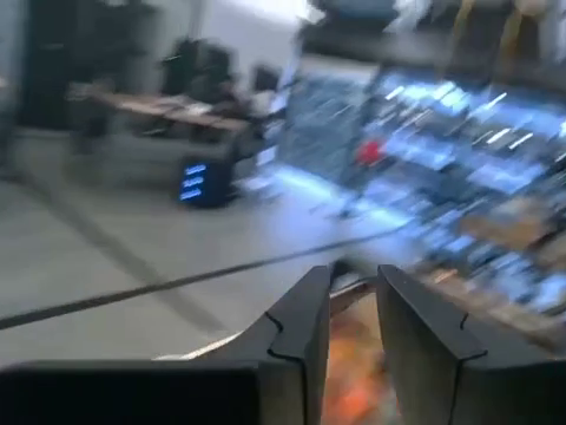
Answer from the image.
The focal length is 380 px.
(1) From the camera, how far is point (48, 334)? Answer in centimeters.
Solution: Maybe 166.5 centimeters.
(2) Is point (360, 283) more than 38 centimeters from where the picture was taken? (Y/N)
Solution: Y
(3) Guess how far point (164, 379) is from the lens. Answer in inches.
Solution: Looks like 1.4 inches.
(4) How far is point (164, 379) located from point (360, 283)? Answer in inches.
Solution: roughly 26.4 inches
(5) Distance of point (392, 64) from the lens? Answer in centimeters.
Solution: I'd say 451.3 centimeters.
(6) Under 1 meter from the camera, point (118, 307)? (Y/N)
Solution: N
